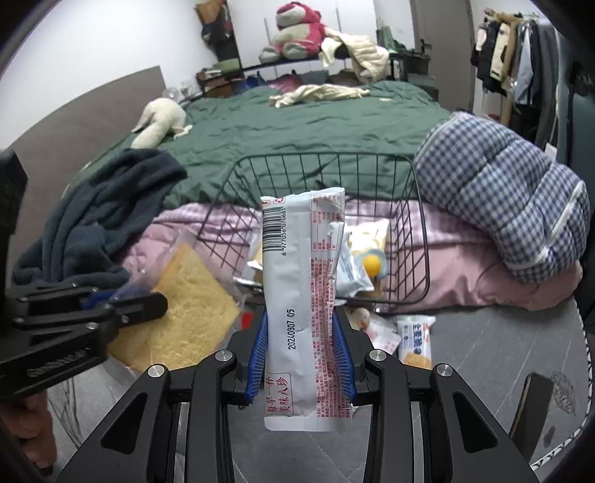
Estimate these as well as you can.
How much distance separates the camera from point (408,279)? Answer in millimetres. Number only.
320
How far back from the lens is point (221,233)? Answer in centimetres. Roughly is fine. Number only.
44
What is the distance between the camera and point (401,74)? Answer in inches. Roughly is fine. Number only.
47
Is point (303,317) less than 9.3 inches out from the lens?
Yes
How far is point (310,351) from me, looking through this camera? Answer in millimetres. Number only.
104
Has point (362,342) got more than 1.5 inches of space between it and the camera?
Yes
